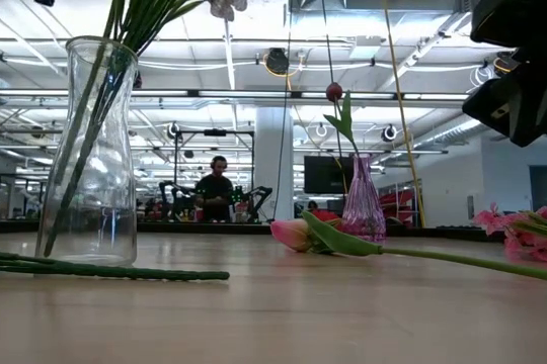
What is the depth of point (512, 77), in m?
0.288
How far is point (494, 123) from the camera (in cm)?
34.7
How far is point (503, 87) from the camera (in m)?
0.297
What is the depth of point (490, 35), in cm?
29.8
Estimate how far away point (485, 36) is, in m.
0.300
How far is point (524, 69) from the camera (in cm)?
29.2
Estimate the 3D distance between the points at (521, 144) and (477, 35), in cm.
11.3
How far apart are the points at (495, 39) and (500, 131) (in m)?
0.101
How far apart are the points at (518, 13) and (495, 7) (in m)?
0.020
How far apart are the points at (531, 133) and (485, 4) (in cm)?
12.1
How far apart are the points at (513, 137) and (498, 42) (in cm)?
10.2
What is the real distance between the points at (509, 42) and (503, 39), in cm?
0.6
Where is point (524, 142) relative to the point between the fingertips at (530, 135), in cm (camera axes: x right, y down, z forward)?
0.3, 0.4, 0.9
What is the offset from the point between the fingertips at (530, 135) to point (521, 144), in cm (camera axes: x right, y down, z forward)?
0.1, 0.5, 0.9
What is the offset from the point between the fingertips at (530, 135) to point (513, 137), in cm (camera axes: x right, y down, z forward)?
-0.3, -0.1, 1.2
